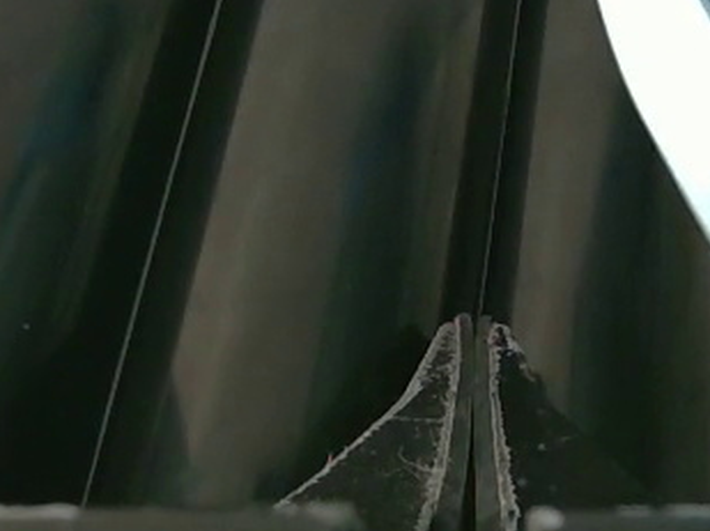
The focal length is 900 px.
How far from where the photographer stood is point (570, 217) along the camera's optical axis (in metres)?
0.163

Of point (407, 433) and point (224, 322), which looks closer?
point (407, 433)

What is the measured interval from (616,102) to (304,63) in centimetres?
6.1

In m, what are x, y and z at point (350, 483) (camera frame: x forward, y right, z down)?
(0.086, 0.000, 0.020)

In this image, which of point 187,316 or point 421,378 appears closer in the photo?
point 421,378

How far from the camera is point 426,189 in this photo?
15.5 cm

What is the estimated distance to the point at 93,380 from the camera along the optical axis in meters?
0.143

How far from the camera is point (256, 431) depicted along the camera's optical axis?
136 millimetres

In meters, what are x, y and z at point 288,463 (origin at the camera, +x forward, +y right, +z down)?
(0.136, -0.009, 0.029)

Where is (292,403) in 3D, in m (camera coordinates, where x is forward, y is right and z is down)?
(0.138, -0.009, 0.020)

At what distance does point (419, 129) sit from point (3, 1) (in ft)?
0.223

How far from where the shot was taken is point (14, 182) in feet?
0.459

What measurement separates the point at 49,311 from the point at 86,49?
4.2cm

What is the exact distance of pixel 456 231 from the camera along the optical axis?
0.159m

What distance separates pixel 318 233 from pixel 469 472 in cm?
6.5

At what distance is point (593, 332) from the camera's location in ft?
0.515

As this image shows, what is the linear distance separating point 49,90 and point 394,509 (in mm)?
95

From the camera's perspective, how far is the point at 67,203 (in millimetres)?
143

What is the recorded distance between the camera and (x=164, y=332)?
14.4 cm

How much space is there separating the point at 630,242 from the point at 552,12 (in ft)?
0.164
